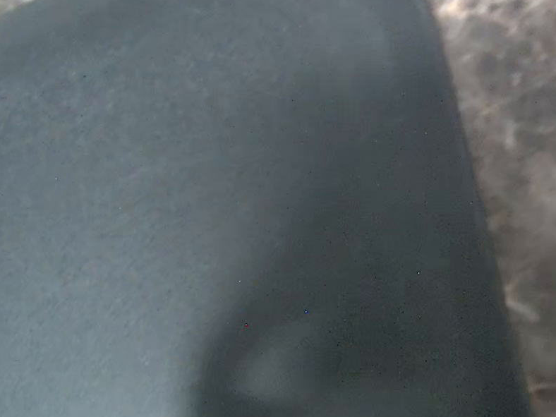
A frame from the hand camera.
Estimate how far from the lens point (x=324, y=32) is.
10.4 centimeters
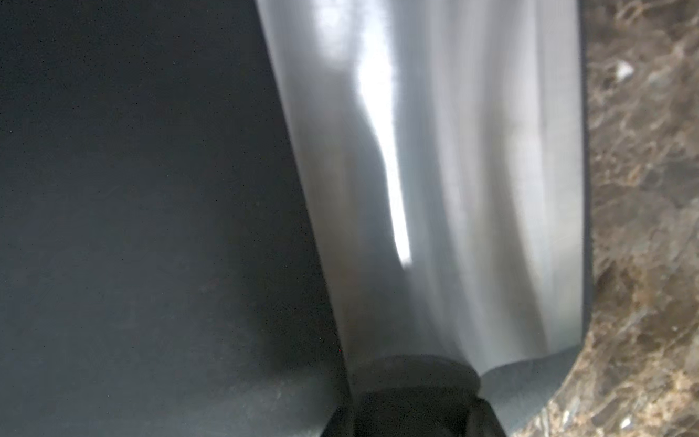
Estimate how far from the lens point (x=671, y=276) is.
9.0 centimeters
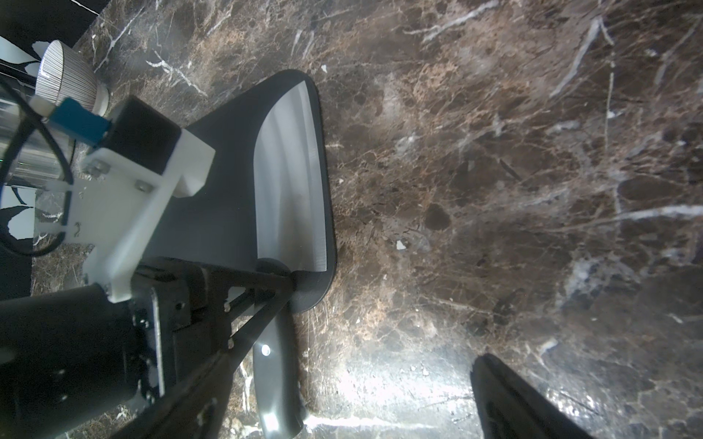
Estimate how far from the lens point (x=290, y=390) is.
18.8 centimeters
